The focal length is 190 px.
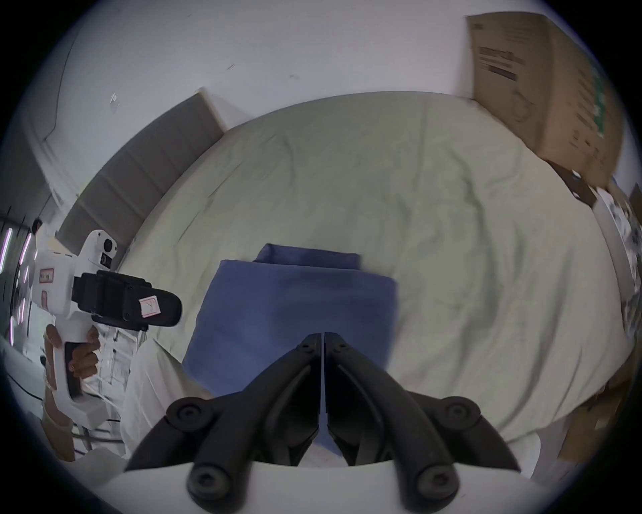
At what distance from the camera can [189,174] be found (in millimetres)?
684

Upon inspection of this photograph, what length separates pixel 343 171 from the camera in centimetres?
33.4

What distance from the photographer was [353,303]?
19.1 cm

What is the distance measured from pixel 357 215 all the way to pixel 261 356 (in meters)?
0.22

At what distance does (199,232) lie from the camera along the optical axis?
14.35 inches

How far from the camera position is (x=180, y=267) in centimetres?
32.2

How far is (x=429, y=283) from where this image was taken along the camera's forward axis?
18.9 cm

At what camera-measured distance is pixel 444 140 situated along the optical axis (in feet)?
1.07

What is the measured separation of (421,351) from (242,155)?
0.69 metres

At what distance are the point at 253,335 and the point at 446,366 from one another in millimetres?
208

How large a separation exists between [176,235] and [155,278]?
0.12 meters

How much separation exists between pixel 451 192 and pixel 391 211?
11.4 cm

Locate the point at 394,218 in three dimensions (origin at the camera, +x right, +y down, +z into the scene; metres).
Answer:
(0.102, -0.054, 0.247)

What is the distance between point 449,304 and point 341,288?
0.12 metres

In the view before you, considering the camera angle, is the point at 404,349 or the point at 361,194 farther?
the point at 361,194

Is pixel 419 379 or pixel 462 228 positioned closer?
pixel 419 379

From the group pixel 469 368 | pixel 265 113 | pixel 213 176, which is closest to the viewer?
pixel 469 368

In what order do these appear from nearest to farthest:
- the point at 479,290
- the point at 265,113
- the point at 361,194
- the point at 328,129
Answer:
1. the point at 479,290
2. the point at 361,194
3. the point at 328,129
4. the point at 265,113

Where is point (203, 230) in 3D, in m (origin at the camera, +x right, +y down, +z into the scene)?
(-0.256, -0.060, 0.362)

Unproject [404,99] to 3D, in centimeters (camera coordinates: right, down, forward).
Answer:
(33.6, -63.3, 53.9)

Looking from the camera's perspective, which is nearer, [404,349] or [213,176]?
[404,349]

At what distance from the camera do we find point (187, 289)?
0.28m

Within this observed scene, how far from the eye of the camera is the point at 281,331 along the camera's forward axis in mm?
191
